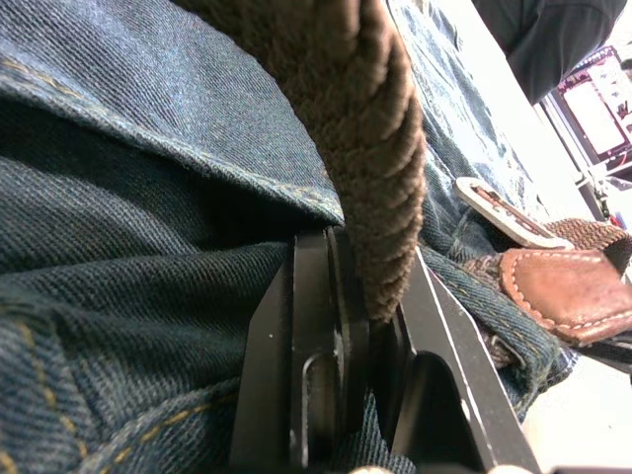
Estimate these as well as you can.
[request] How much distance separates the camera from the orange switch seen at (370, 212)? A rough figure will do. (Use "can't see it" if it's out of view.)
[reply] can't see it
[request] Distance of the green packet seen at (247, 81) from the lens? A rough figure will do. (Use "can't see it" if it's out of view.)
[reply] can't see it
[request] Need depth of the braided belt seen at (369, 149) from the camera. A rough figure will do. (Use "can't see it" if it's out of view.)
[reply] 2 inches
